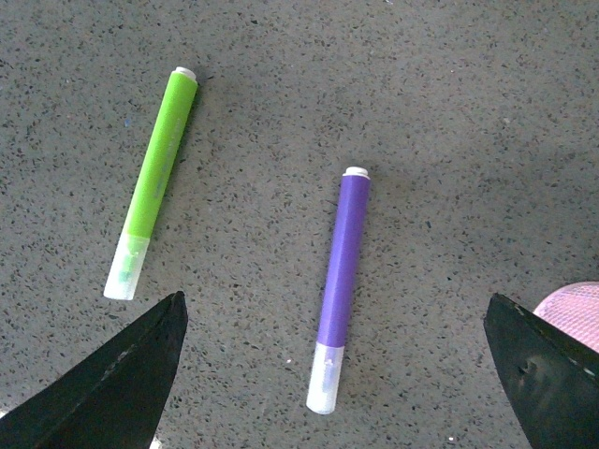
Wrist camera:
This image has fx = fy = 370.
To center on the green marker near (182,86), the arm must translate left.
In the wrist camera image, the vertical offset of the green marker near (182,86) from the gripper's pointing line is 35 millimetres up.
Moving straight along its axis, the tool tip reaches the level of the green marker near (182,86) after 139 millimetres.
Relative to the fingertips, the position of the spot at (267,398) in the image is lower.
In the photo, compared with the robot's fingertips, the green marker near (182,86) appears higher.
